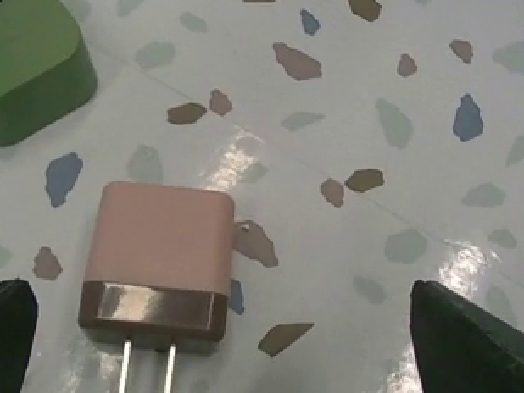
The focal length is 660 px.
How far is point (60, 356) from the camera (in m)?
0.20
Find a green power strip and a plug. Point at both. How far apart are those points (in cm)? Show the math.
Green power strip: at (5, 53), depth ≈ 20.4 cm
Plug: at (156, 280), depth ≈ 18.5 cm
Offset across the image ≈ 8.4 cm
Depth offset = 20.4 − 18.5 = 1.9 cm
Total distance = √(offset across the image² + depth offset²) = √(8.4² + 1.9²) = 8.6 cm
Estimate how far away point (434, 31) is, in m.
0.26
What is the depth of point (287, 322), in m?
0.21
